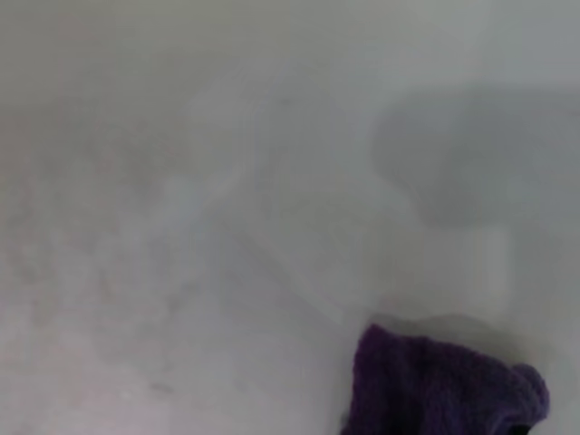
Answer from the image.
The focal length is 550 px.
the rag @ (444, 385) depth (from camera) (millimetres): 191
